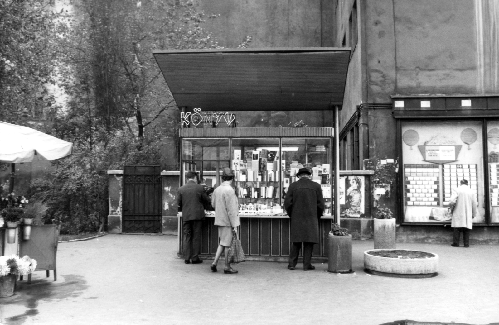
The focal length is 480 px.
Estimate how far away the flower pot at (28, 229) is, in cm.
753.1
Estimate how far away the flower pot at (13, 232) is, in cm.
732.8
